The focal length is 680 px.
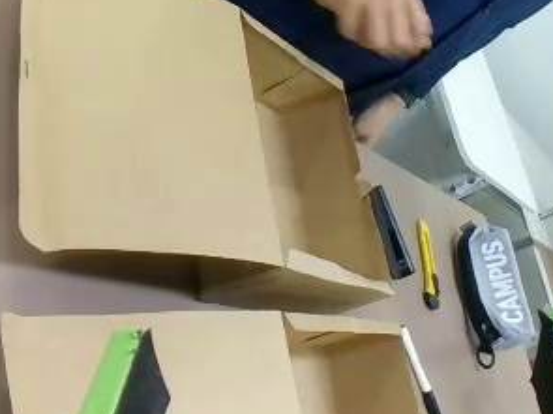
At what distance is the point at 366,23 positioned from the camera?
624mm

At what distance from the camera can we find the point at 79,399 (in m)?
0.348

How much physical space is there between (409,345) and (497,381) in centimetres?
48.3

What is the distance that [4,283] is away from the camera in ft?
1.279

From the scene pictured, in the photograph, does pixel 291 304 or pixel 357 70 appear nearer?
pixel 291 304

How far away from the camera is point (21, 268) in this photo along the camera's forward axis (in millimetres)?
404

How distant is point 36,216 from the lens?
379 mm

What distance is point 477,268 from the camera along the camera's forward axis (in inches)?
40.90

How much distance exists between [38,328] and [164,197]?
0.411 ft

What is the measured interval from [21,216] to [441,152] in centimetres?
135.7

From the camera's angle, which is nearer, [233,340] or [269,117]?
[233,340]

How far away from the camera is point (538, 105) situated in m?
3.325

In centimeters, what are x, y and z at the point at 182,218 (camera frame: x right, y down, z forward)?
(-6.1, 0.8, 43.9)

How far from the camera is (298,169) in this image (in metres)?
0.718

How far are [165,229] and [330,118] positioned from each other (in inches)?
12.87

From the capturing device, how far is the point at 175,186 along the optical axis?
447mm

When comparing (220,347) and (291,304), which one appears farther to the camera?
(291,304)

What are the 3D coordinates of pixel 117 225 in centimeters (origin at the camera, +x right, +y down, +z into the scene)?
(-9.8, 1.2, 40.9)

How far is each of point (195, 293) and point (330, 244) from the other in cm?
19.6

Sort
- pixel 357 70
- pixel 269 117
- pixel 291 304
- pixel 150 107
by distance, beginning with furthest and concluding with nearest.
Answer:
pixel 357 70
pixel 269 117
pixel 291 304
pixel 150 107

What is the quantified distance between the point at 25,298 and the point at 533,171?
2079mm

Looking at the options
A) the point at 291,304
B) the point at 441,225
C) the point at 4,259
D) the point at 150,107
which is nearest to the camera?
the point at 4,259

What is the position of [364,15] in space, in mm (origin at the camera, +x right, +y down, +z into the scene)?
(82, -181, 622)
